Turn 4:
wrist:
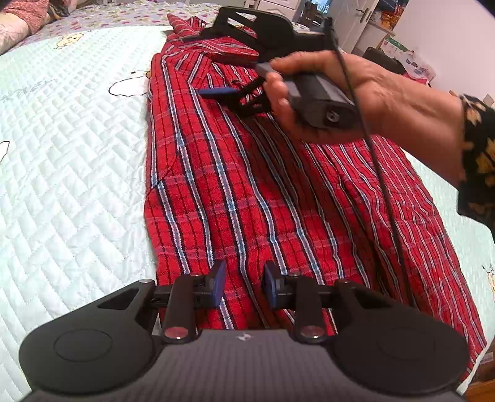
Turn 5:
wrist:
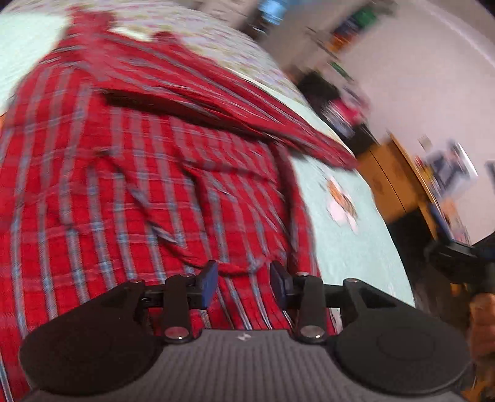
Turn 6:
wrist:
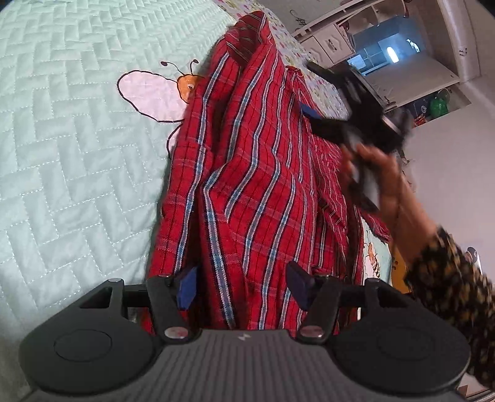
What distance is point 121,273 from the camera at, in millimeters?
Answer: 128 millimeters
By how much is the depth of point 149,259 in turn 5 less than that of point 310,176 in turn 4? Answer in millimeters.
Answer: 43 millimeters
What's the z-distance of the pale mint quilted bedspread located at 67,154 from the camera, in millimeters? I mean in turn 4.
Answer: 168 millimeters
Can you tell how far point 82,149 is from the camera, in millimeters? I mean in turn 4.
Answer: 176 millimeters
